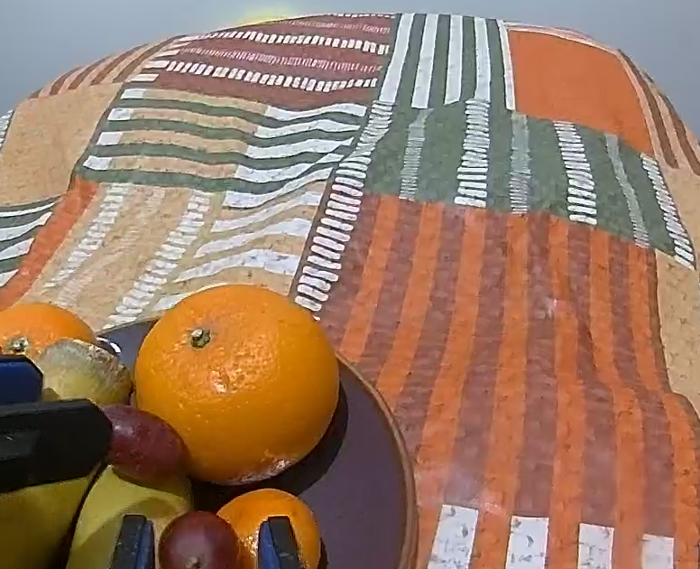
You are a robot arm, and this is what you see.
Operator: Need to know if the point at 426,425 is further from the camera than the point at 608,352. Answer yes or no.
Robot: No.
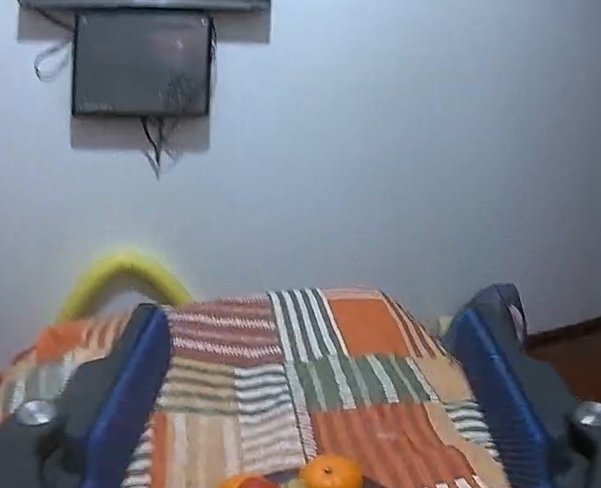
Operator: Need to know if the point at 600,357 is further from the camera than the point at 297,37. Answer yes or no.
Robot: Yes.
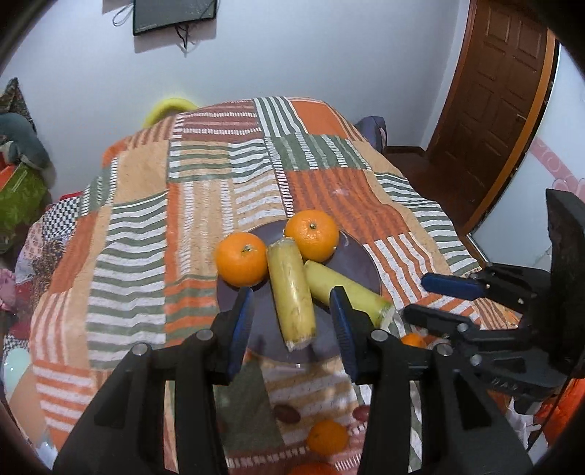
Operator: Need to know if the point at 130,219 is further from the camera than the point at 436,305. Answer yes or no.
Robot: Yes.
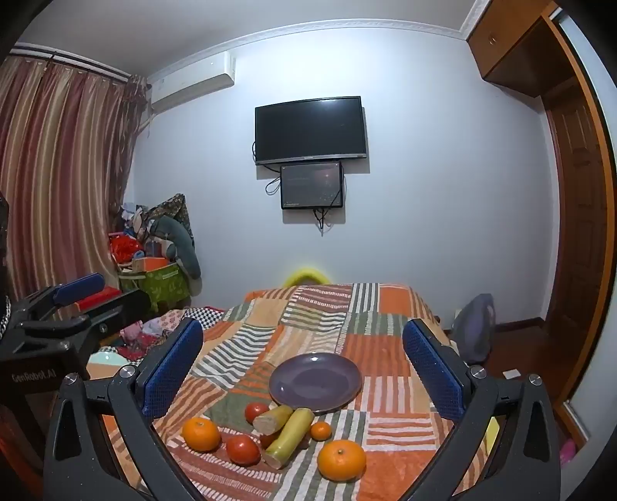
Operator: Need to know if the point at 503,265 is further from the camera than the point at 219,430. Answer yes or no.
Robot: Yes.
